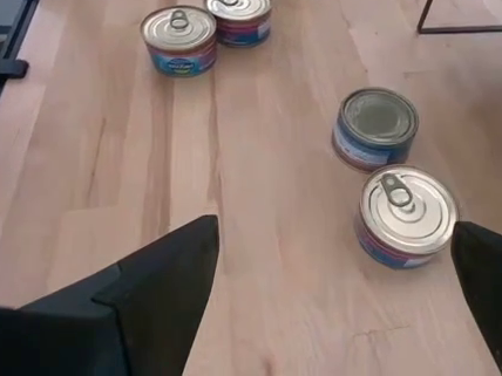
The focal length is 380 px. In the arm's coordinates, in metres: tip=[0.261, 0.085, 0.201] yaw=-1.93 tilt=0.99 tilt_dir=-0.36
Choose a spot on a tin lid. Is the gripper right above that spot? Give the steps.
Tin lid: at (408, 205)
Going straight down, the gripper lands at: (317, 362)
Offset right in the picture: about 0.079 m
Offset up in the picture: about 0.115 m
Picture right, in the arm's axes = (cos(yaw), sin(yaw)) = (cos(-1.93), sin(-1.93)) = (-0.352, -0.936)
Picture up, in the arm's axes = (-sin(yaw), cos(yaw)) = (0.936, -0.352)
Move = offset right * picture right + offset up * picture up = 0.079 * (-0.352, -0.936) + 0.115 * (0.936, -0.352) = (0.080, -0.114) m
New position = tip + move = (0.261, 0.085) + (0.080, -0.114) = (0.341, -0.029) m
Distance to move = sqrt(0.080^2 + (-0.114)^2) = 0.139 m
Lined up (within 0.02 m)? 0.139 >= 0.02, so no
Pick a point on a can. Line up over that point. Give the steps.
Can: at (178, 28)
Going straight down, the gripper lands at: (317, 362)
Offset right in the picture: about -0.156 m
Offset up in the picture: about 0.342 m
Picture right, in the arm's axes = (cos(yaw), sin(yaw)) = (cos(-1.93), sin(-1.93)) = (-0.352, -0.936)
Picture up, in the arm's axes = (-sin(yaw), cos(yaw)) = (0.936, -0.352)
Move = offset right * picture right + offset up * picture up = -0.156 * (-0.352, -0.936) + 0.342 * (0.936, -0.352) = (0.375, 0.026) m
New position = tip + move = (0.261, 0.085) + (0.375, 0.026) = (0.636, 0.111) m
Distance to move = sqrt(0.375^2 + 0.026^2) = 0.376 m
Already lined up (within 0.02 m)? 0.376 >= 0.02, so no
